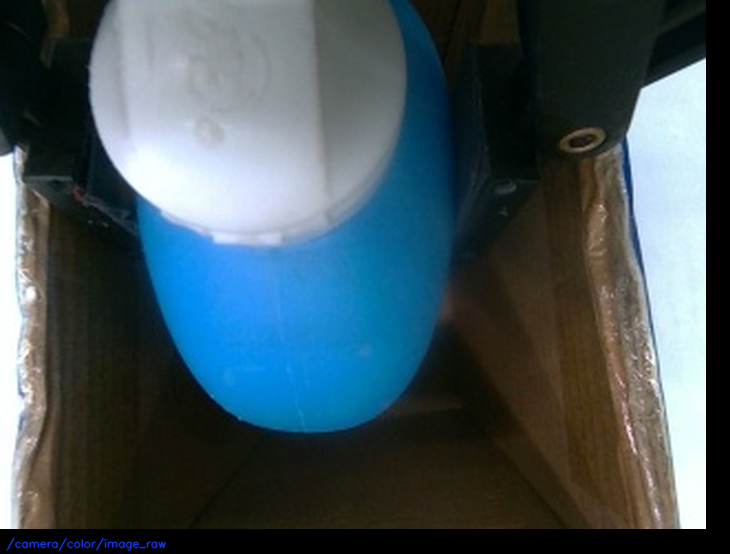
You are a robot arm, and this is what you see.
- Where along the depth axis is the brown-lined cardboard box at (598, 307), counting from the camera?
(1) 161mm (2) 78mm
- 2
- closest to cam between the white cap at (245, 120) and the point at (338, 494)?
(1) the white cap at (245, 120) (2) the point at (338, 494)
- 1
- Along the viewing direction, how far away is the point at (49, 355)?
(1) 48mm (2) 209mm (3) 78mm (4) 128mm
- 3
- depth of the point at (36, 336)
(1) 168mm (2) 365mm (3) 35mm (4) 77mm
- 4
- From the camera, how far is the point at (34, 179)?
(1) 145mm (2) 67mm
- 2
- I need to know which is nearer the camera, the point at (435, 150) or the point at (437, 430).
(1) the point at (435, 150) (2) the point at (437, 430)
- 1
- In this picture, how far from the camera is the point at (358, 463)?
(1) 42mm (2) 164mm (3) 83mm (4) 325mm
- 2
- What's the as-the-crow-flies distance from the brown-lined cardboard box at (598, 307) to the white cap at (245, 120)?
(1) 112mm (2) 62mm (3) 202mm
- 2
